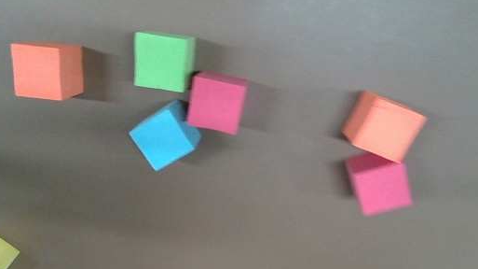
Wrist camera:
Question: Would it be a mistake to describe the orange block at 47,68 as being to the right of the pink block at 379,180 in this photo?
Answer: yes

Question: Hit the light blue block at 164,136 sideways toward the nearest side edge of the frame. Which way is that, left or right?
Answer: left

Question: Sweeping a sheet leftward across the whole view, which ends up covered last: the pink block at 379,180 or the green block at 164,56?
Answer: the green block

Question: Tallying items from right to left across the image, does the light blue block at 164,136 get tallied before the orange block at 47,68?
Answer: yes

